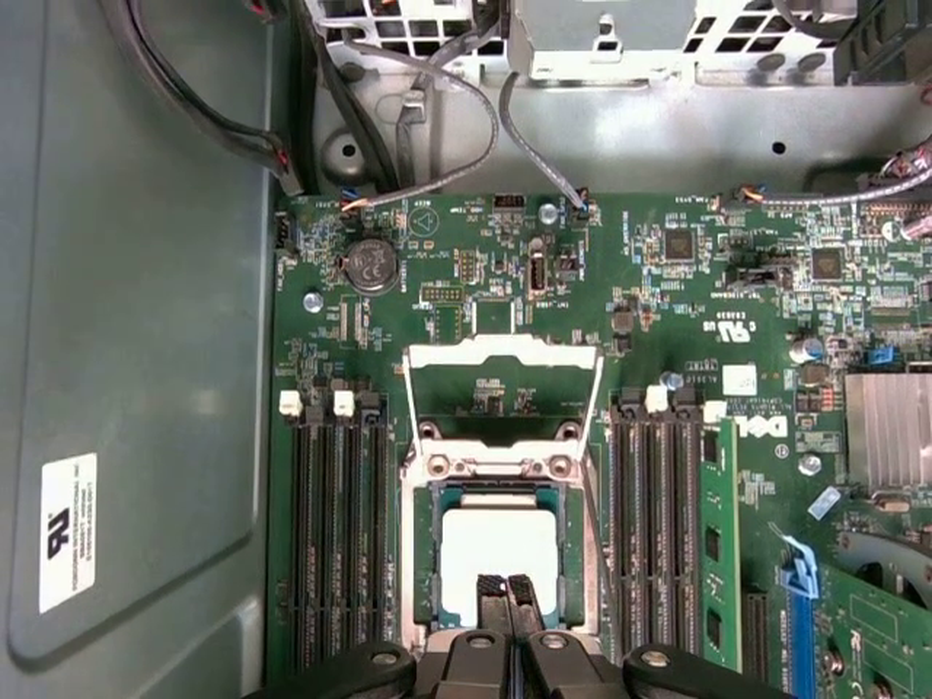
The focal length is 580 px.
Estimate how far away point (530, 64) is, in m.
0.158
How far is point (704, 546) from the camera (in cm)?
21.4
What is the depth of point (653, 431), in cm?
22.0
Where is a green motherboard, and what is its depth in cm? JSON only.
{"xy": [736, 338], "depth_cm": 22.6}
